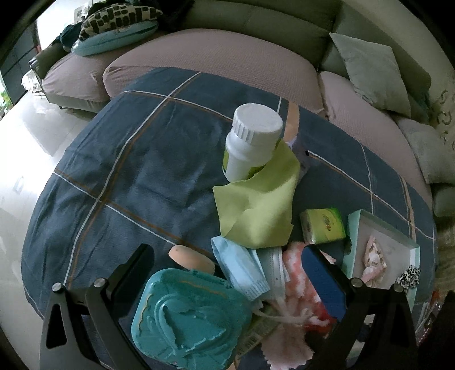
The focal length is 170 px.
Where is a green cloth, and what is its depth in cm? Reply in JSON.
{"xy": [255, 208], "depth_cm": 19.5}
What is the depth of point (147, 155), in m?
0.222
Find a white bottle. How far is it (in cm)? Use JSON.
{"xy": [253, 136], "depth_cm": 15.4}
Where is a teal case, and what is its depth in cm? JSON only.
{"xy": [190, 320], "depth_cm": 9.5}
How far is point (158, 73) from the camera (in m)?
0.316
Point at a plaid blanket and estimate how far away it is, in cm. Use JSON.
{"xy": [136, 179], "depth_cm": 21.2}
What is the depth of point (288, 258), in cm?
17.8
